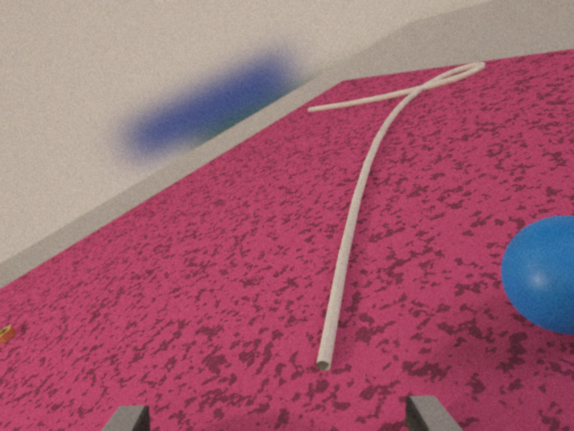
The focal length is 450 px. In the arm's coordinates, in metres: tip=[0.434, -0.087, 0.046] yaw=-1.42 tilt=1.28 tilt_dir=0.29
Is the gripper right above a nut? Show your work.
Nut: at (6, 334)
Going straight down, the gripper lands: below the image
Gap right in the image ≈ -0.244 m
Gap up in the image ≈ 0.187 m
Image right, in the arm's axes = (cos(yaw), sin(yaw)) = (cos(-1.42), sin(-1.42)) = (0.150, -0.989)
Image up, in the arm's axes = (-sin(yaw), cos(yaw)) = (0.989, 0.150)
Move = gap right * image right + gap up * image up = -0.244 * (0.150, -0.989) + 0.187 * (0.989, 0.150) = (0.148, 0.269) m
New position = tip + move = (0.434, -0.087) + (0.148, 0.269) = (0.582, 0.182) m
Distance to move = sqrt(0.148^2 + 0.269^2) = 0.307 m
Lined up (within 0.02 m)? 0.307 >= 0.02, so no
